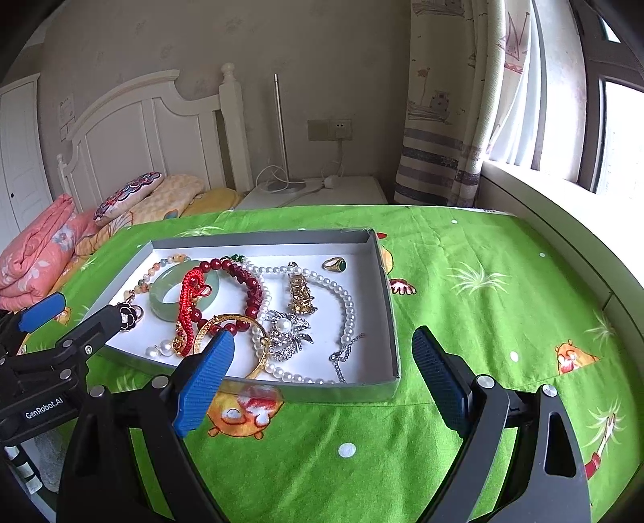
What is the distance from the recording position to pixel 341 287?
0.219m

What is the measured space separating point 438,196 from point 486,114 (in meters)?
0.337

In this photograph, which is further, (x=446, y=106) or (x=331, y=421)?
(x=446, y=106)

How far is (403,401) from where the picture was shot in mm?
137

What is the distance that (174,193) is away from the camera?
2.746ft

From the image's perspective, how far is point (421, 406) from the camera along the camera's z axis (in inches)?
5.20

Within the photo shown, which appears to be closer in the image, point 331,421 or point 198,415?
point 198,415

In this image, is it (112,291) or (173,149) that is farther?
(173,149)

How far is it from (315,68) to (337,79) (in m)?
0.098

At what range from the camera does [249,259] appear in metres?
0.272

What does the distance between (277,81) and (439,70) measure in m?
0.558

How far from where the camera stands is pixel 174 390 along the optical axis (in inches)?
2.54

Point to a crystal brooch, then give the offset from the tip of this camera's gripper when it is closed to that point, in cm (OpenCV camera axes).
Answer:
[285,329], offset (-2.9, 1.0, 4.7)

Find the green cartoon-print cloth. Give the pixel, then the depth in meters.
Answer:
(483, 322), 0.180 meters

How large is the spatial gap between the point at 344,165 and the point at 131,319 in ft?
3.150

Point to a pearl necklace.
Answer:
(345,302)

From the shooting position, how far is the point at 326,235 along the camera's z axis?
0.865ft

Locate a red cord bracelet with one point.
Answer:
(188, 297)

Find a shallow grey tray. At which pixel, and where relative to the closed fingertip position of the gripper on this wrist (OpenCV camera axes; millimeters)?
[388, 305], offset (44, -9, 39)

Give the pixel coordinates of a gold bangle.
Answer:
(241, 322)

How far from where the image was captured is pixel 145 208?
0.722m

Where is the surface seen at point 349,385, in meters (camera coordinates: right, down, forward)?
(0.013, 0.064, 0.122)

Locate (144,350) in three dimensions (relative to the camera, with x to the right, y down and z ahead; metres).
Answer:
(-0.162, 0.076, 0.171)
